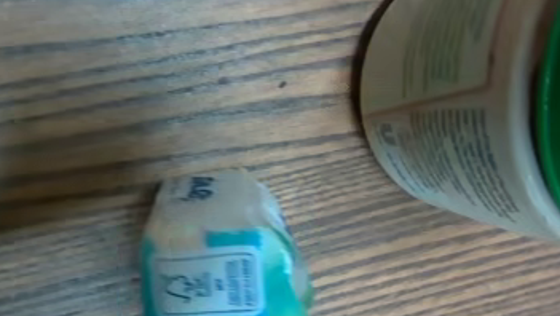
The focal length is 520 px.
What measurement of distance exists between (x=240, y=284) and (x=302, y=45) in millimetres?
74

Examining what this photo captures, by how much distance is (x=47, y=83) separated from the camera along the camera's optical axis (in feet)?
0.390

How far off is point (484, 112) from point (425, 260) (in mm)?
74

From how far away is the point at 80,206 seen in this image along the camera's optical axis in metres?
0.124

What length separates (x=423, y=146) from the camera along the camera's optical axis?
11.7 centimetres

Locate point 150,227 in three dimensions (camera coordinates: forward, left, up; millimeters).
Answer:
(91, 23, -12)

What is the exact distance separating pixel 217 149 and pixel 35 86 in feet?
0.153

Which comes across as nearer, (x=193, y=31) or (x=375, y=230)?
(x=193, y=31)

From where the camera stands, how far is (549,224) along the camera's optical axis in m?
0.096

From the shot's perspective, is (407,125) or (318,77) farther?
(318,77)

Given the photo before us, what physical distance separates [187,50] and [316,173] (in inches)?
1.87

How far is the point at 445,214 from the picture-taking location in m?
0.160

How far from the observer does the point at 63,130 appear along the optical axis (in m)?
0.121

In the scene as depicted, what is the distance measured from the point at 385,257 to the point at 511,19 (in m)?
0.081

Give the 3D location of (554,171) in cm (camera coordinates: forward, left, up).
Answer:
(8.7, -4.3, -0.2)

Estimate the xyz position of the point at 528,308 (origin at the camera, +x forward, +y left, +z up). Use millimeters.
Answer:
(175, -81, -50)

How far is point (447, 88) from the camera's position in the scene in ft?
0.349

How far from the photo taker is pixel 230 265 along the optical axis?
86 mm

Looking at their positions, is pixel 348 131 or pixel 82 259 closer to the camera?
pixel 82 259

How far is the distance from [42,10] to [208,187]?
0.189 ft

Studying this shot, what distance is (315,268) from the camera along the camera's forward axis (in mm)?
147
